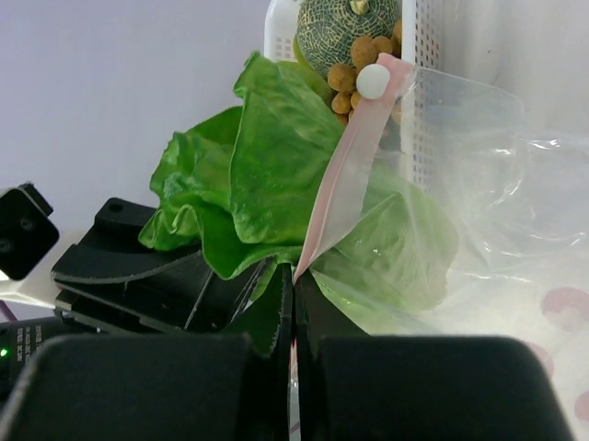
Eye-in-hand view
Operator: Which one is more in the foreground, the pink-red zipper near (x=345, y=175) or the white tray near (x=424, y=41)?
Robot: pink-red zipper
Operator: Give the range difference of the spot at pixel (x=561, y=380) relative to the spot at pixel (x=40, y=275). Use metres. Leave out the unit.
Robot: 0.105
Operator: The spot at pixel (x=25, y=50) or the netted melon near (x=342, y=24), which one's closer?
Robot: netted melon near (x=342, y=24)
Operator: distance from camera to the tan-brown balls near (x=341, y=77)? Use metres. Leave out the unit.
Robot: 0.355
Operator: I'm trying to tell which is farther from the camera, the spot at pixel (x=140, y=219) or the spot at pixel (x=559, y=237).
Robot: spot at pixel (x=559, y=237)
